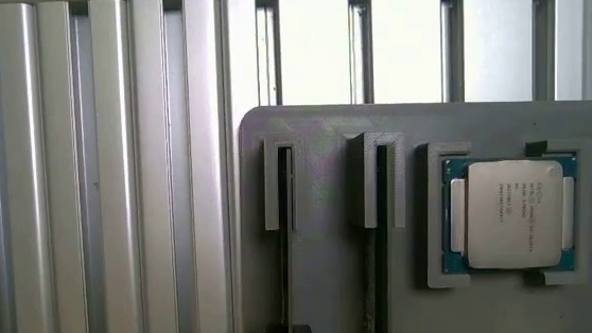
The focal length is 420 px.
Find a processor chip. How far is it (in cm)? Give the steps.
Pixel: (515, 215)
Edge pixels: (514, 160), (514, 268)
Apparent span = 268 - 160 = 108 px
True span: about 4.2 cm
Depth = focal length * true span / apparent span = 420 * 4.2 / 108 = 16.3 cm
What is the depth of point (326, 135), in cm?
17.3
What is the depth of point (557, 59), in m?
0.18
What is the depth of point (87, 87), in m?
0.18
